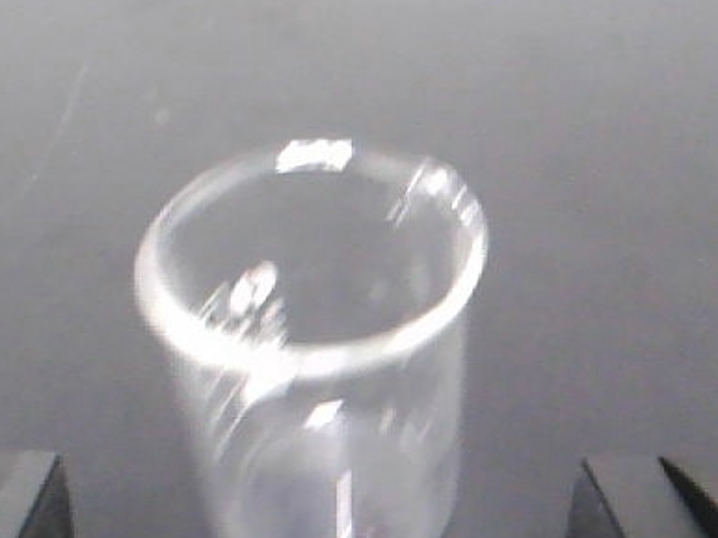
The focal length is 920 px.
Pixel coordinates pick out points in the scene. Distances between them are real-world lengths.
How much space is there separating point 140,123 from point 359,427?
0.520 feet

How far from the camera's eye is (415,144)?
26.4 cm

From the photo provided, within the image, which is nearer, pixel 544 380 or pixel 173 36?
pixel 544 380

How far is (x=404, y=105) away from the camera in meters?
0.281

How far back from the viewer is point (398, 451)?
0.159m

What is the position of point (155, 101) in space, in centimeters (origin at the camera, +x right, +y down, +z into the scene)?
(-6.4, -5.3, 28.7)

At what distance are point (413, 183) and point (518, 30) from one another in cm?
15.7

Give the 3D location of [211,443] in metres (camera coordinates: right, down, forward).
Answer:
(-0.026, 0.031, 0.162)

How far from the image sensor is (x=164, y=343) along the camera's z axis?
0.204 metres

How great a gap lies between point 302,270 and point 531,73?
12.9 cm

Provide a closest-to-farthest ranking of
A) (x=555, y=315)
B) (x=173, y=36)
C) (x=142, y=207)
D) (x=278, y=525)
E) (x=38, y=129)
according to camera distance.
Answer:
(x=278, y=525) → (x=555, y=315) → (x=142, y=207) → (x=38, y=129) → (x=173, y=36)

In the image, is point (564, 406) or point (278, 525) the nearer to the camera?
point (278, 525)

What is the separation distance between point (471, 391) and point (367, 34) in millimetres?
167

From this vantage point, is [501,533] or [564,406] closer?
[501,533]

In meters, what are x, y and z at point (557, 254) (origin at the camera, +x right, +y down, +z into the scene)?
(0.047, -0.004, 0.224)

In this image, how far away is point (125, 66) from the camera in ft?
1.002

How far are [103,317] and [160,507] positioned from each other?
0.191 feet

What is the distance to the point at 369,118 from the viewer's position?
0.903ft

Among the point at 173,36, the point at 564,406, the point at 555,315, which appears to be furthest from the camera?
the point at 173,36

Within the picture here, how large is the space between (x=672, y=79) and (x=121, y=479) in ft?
0.672

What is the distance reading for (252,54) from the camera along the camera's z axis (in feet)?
1.015

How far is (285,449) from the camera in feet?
0.501

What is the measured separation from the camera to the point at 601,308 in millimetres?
208
